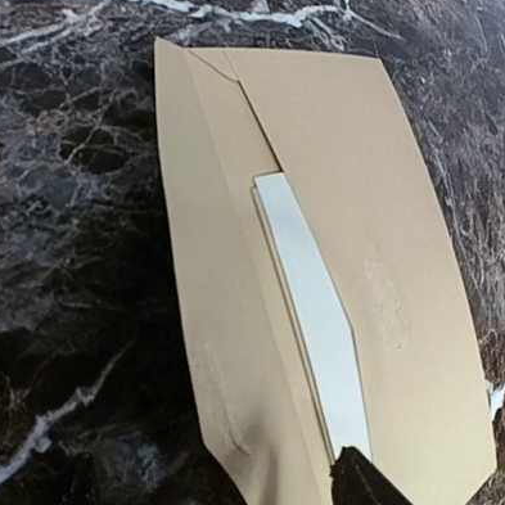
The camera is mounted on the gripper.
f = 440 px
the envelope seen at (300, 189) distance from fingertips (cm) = 10
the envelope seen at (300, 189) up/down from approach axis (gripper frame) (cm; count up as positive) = +4
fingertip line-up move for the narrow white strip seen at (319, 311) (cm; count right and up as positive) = +3, +1
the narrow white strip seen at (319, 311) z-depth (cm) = 14
